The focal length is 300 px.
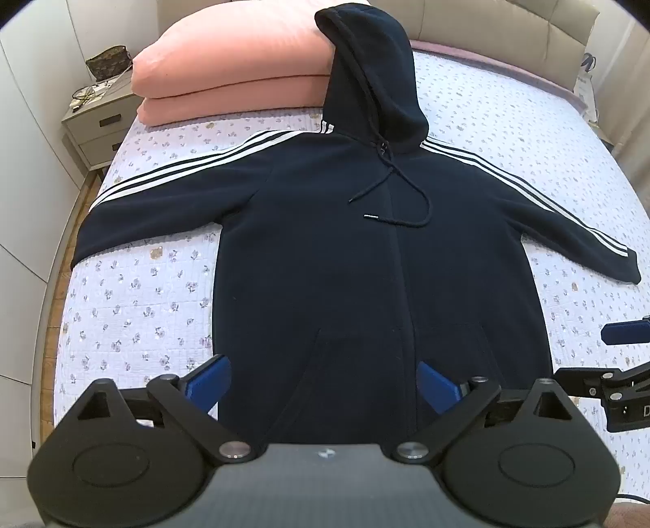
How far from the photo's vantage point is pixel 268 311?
43.6 cm

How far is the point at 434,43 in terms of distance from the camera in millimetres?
862

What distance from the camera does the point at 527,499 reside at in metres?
0.04

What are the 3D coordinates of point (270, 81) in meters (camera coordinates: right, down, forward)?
(-0.120, -0.453, 0.544)

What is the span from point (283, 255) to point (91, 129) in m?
1.32

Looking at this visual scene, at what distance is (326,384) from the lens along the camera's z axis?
39.9 centimetres

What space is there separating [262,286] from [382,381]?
0.740 feet

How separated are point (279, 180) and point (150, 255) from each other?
0.27m

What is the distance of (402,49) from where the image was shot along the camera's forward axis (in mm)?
511

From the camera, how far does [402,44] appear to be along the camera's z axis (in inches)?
19.92

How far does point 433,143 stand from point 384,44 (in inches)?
10.51

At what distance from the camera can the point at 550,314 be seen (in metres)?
0.47

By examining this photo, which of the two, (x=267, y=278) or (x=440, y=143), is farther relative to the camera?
(x=440, y=143)

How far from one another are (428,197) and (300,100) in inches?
14.23

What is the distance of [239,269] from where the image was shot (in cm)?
45.9

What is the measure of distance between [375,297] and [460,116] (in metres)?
0.66

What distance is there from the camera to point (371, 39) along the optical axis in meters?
0.47

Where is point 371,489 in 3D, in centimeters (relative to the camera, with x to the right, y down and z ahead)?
(0.9, 3.9, 4.8)

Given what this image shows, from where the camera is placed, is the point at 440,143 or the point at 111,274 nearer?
the point at 111,274

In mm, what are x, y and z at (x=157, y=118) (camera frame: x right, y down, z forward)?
(-412, -416, 570)

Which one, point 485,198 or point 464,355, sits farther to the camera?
point 485,198
